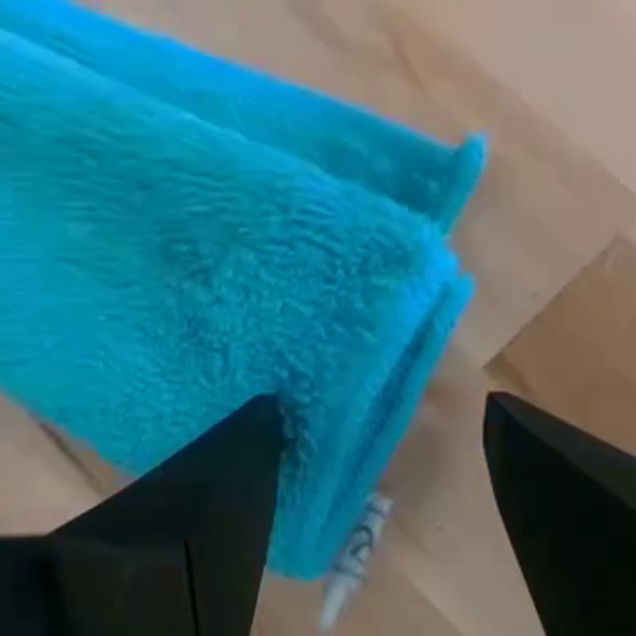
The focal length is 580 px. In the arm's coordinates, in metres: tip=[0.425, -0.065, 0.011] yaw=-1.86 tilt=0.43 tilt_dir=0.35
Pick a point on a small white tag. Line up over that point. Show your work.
Small white tag: pixel (359, 537)
Spot straight below the gripper: (389, 417)
Gap right in the image ≈ -0.007 m
Gap up in the image ≈ -0.026 m
Image right, in the arm's axes = (cos(yaw), sin(yaw)) = (cos(-1.86), sin(-1.86)) = (-0.285, -0.958)
Image up, in the arm's axes = (-sin(yaw), cos(yaw)) = (0.958, -0.285)
Move = gap right * image right + gap up * image up = -0.007 * (-0.285, -0.958) + (-0.026) * (0.958, -0.285) = (-0.023, 0.014) m
New position = tip + move = (0.425, -0.065) + (-0.023, 0.014) = (0.402, -0.051) m
Distance to move = sqrt((-0.023)^2 + 0.014^2) = 0.027 m
Lined up to begin with (within 0.02 m)? 0.027 >= 0.02, so no
